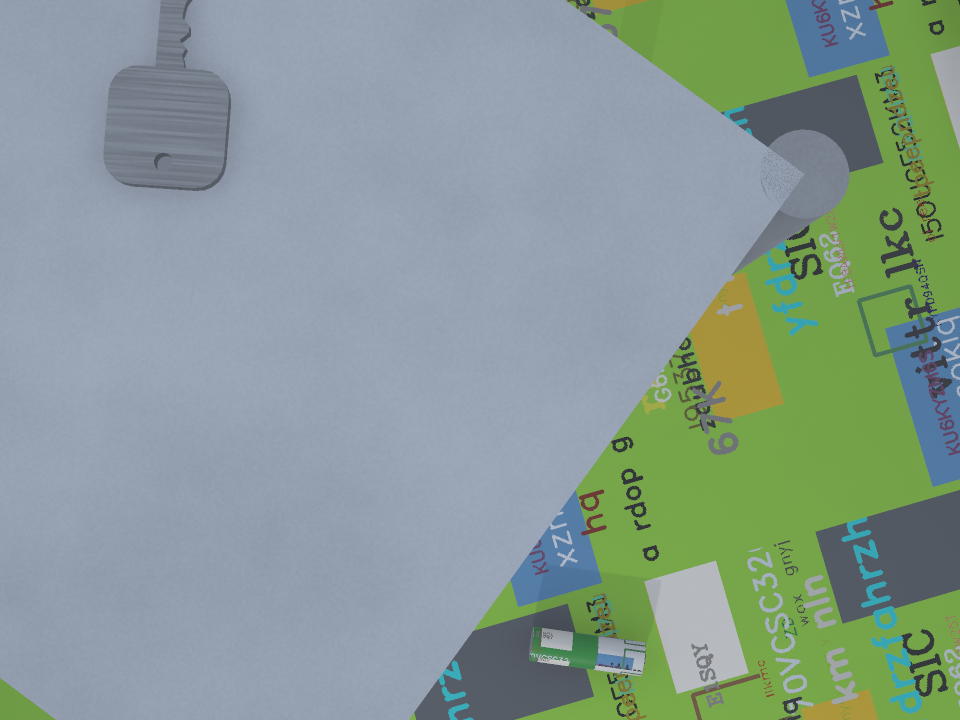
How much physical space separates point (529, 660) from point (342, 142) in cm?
62.9

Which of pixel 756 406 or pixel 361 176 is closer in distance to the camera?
pixel 361 176

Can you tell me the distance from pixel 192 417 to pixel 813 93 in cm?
71.1

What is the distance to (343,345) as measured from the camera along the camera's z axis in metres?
0.320

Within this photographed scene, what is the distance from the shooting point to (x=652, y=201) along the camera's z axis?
32.3 centimetres

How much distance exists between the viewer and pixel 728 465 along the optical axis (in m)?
0.928

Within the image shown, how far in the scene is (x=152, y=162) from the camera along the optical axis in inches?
12.52

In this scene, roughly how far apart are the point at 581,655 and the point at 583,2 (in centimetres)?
41.5

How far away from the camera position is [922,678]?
0.921m

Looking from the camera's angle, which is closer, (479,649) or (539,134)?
(539,134)

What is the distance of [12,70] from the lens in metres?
0.322

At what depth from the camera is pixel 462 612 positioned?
1.038ft

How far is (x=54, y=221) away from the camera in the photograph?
320 mm

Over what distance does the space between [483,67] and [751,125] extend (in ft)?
2.128

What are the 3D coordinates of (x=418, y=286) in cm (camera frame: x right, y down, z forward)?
(-1.3, -1.6, 32.1)

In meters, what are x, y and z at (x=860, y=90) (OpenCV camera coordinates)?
(0.246, -0.174, 0.946)
